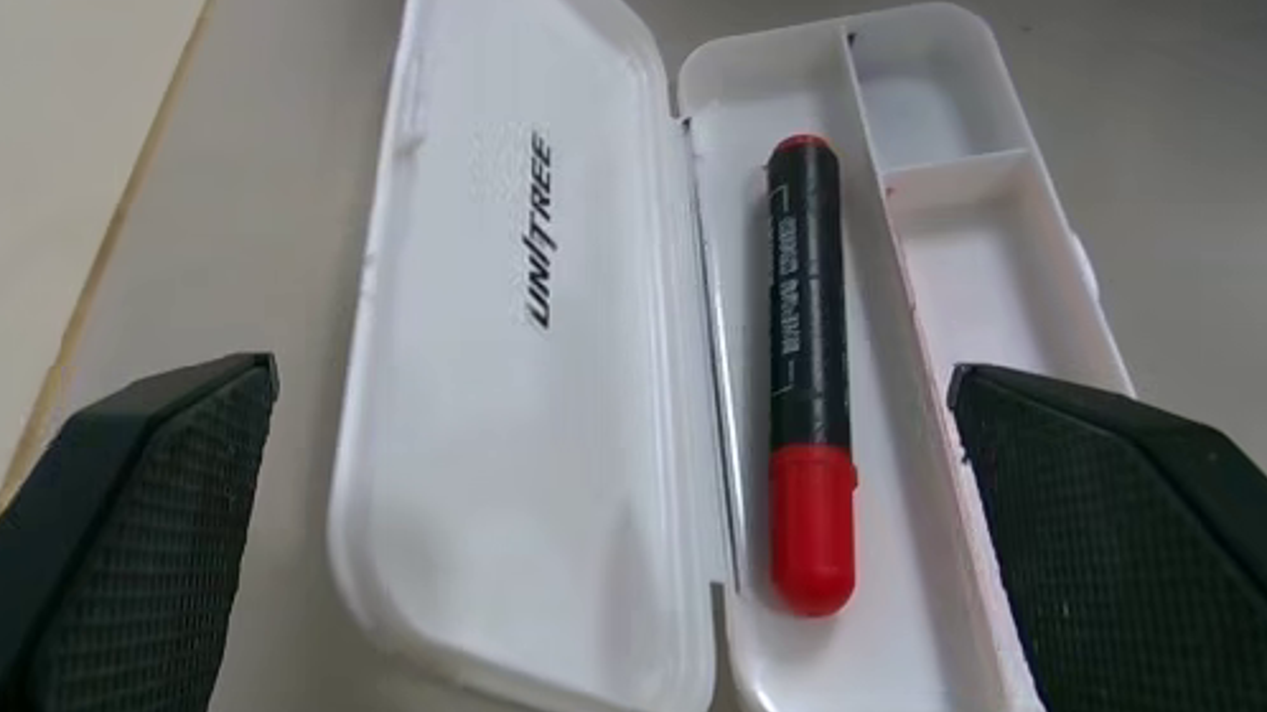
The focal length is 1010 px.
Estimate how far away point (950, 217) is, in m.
0.239
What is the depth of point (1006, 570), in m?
0.093
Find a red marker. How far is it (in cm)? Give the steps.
Pixel: (810, 375)
Edges: (772, 376), (848, 376)
Size in pixels = 848 - 772 = 76 px
Physical size ≈ 1.6 cm
Distance = focal length × physical size / size in pixels = 1010 × 1.6 / 76 = 21.3 cm
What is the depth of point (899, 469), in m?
0.207
